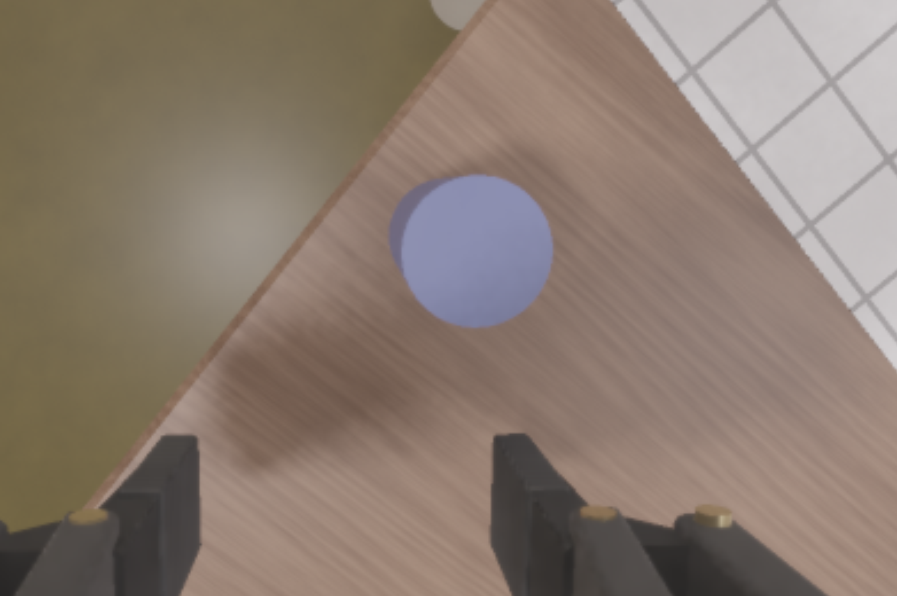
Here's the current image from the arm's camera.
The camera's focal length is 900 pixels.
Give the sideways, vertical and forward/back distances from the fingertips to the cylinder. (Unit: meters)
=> 0.020 meters to the right, 0.045 meters up and 0.017 meters back
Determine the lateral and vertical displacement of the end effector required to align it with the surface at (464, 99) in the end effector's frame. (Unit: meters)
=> 0.025 meters to the right and 0.072 meters up
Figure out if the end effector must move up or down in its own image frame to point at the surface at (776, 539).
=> Down
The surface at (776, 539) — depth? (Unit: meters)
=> 0.203 meters
